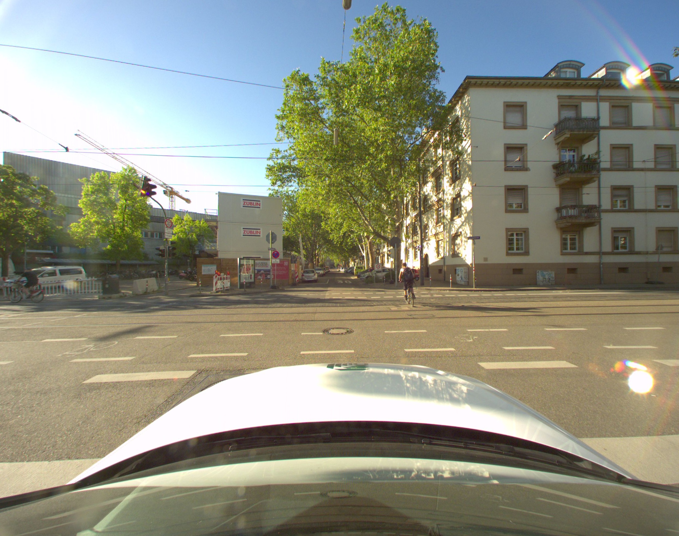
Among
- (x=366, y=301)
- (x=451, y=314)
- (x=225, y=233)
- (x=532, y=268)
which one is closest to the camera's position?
(x=451, y=314)

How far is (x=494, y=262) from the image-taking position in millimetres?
18908

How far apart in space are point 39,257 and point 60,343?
5124 cm

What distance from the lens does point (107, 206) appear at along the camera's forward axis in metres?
33.6

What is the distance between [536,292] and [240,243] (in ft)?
78.8

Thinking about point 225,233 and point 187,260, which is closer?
point 225,233

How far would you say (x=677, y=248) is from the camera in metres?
19.5

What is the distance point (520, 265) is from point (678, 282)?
12.5 metres

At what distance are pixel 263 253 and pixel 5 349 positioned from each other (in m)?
20.7

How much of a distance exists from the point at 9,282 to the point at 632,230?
47154 mm

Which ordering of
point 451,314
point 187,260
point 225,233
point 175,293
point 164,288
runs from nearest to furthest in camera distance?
point 451,314 → point 175,293 → point 164,288 → point 225,233 → point 187,260

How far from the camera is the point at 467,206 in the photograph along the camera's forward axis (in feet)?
64.2

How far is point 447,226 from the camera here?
23.1 meters

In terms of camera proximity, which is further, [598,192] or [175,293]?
[598,192]

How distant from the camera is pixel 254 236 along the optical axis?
83.1ft

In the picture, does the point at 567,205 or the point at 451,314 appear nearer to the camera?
the point at 451,314

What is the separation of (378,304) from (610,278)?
20.4 m

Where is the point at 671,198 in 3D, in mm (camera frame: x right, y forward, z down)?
(25379, 19695, -5236)

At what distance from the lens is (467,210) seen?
19555mm

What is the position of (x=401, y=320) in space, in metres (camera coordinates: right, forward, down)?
(1.63, 7.27, 1.54)

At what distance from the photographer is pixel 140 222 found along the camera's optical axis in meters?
37.3

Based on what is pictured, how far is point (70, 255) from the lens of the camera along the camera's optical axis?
150ft

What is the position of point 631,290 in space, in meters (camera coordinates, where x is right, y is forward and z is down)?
(17.48, 15.48, 1.42)
